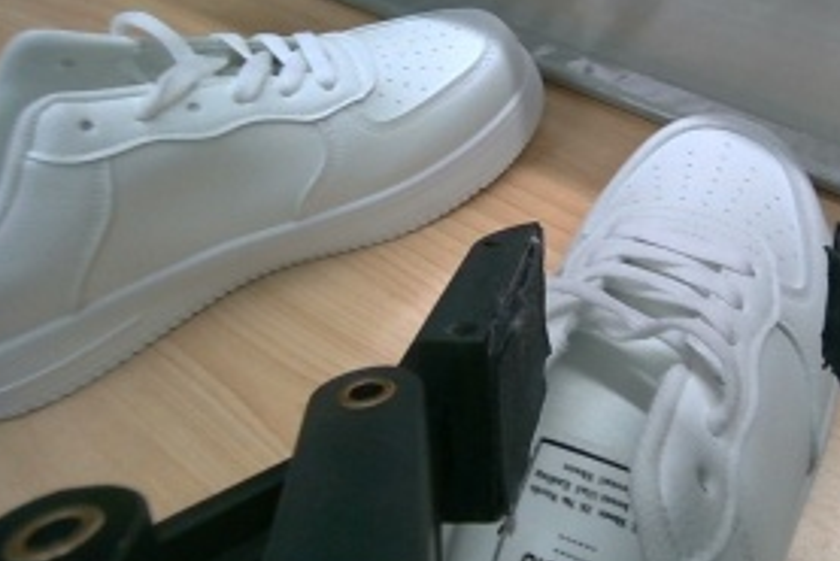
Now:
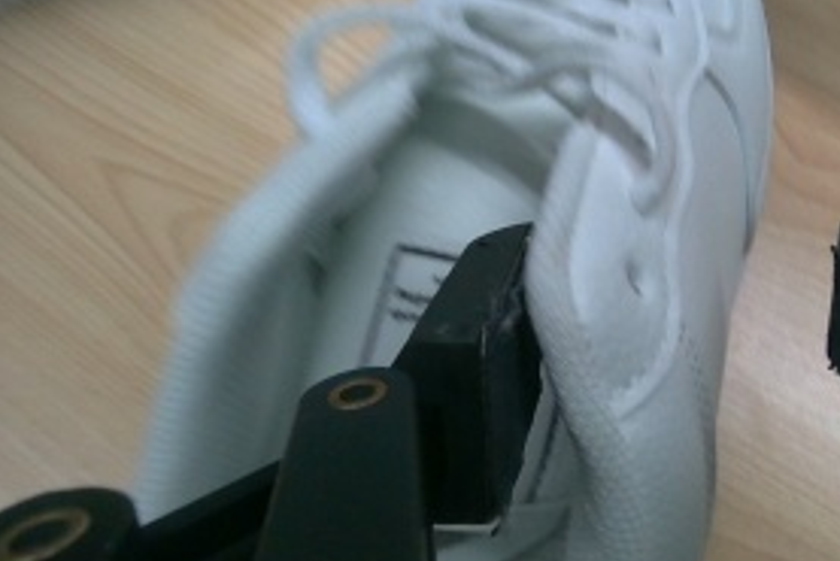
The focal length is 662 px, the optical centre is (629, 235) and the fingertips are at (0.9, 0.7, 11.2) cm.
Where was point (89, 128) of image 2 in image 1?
[289, 377]
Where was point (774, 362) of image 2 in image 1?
out of view
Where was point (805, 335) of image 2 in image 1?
out of view
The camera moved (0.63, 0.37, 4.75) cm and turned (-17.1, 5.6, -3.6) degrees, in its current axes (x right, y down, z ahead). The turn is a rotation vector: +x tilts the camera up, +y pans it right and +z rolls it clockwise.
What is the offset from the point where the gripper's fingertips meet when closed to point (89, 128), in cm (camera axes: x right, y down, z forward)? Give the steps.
In image 1: (289, 377)
Lens distortion: small
Without the rotation = (289, 377) rotated by (17.1, -5.6, 3.6) degrees = (206, 155)
Disparity in x = 206 - 89 = 117 px
Pixels from centre = 206 - 629 = -423 px
Depth = (focal length × move right - pixels from centre × move ahead) / disparity = (662 × 0.63 - (-423) × 4.75) / 117 = (417.06 - (-2009.25)) / 117 = 2426.31 / 117 = 20.7 cm
Right of the camera ≈ -17.1 cm
Down from the camera ≈ -3.4 cm
Offset = (right, down, depth) - fingertips = (-17.1, -3.4, 20.7) - (0.9, 0.7, 11.2) = (-18.0, -4.1, 9.5) cm
Between the fingers? no
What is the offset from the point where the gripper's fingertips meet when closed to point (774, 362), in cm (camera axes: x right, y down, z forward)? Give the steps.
In image 1: out of view, so can't triangulate
Estimated depth ≈ 19.0 cm
Right of the camera = (x - centre x) × depth / focal length = (774 - 629) × 19.0 / 662 = 4.2 cm
Down from the camera = (y - centre y) × depth / focal length = (362 - 235) × 19.0 / 662 = 3.6 cm
Offset = (right, down, depth) - fingertips = (4.2, 3.6, 19.0) - (0.9, 0.7, 11.2) = (3.3, 2.9, 7.8) cm
Between the fingers? no
